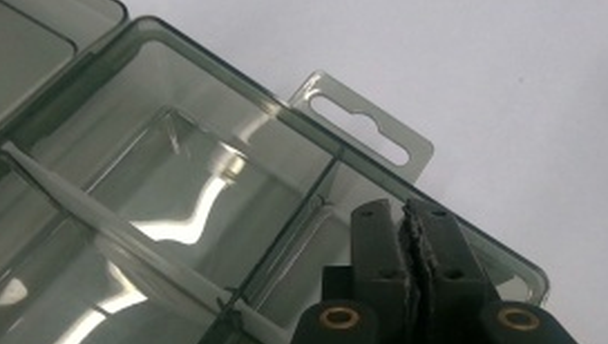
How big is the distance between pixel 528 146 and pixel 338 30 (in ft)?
0.286

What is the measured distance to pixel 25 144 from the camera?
122mm

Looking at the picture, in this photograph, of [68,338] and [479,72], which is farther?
[479,72]

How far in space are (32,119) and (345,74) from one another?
10.5cm

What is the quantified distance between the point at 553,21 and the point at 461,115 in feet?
0.235

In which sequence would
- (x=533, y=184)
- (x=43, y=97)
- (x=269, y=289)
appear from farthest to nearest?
(x=533, y=184)
(x=269, y=289)
(x=43, y=97)

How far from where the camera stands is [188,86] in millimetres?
149

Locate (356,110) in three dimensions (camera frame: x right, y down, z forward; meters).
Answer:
(0.015, -0.017, 0.140)

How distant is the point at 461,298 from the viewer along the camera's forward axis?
7.1 cm

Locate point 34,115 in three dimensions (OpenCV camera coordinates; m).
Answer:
(-0.064, -0.013, 0.124)

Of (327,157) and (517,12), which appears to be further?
(517,12)

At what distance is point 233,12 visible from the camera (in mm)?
192

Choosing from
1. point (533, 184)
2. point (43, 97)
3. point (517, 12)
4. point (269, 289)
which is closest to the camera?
point (43, 97)

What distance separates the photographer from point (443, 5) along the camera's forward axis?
20.6 centimetres

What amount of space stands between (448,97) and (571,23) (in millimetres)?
77

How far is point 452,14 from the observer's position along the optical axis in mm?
204

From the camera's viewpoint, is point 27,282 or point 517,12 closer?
point 27,282

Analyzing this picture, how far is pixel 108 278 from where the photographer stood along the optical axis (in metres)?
0.147

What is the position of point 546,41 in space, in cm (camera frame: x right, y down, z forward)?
(10.6, -5.7, 20.5)

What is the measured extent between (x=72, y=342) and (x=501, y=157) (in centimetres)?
15.6

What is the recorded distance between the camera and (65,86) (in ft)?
0.421

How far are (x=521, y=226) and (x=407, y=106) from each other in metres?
0.062

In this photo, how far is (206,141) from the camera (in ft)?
0.550
